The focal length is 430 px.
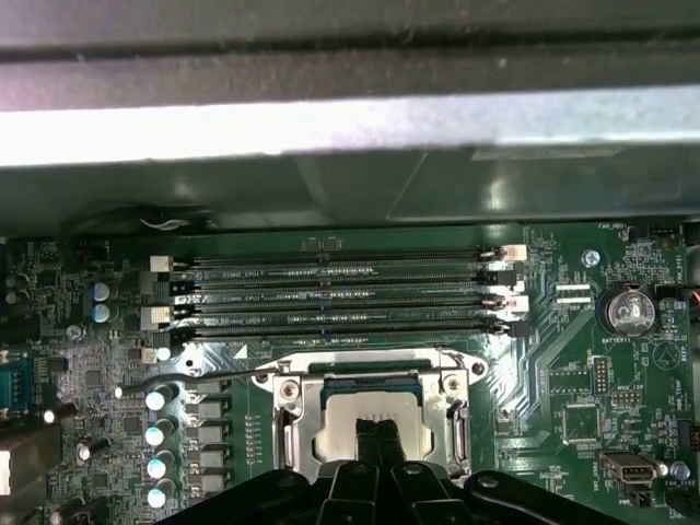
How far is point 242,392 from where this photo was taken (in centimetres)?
18.9

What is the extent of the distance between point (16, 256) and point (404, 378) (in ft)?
0.59

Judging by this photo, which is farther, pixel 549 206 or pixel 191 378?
pixel 191 378

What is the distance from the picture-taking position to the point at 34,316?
0.19 m

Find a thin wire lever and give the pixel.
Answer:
(203,377)

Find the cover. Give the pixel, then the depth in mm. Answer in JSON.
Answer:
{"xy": [373, 357], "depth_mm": 188}

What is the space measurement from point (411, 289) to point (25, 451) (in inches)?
6.63

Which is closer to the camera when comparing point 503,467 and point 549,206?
point 549,206

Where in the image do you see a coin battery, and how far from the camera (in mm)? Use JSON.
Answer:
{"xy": [628, 310], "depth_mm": 184}

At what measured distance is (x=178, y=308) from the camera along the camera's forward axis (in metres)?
0.18

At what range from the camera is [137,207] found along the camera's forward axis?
15.2cm

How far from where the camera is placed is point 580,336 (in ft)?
0.62

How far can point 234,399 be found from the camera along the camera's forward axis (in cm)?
18.8

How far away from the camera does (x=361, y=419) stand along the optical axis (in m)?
0.18

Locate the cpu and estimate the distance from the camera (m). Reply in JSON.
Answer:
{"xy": [357, 409], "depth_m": 0.180}

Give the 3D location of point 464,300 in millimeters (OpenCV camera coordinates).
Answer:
(49, 14, 187)

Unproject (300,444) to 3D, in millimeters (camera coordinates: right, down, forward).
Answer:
(-21, 74, 181)

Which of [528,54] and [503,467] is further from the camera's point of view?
[503,467]

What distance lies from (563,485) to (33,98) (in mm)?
223

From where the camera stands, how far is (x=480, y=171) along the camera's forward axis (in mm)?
104

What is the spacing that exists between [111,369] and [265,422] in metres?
0.07
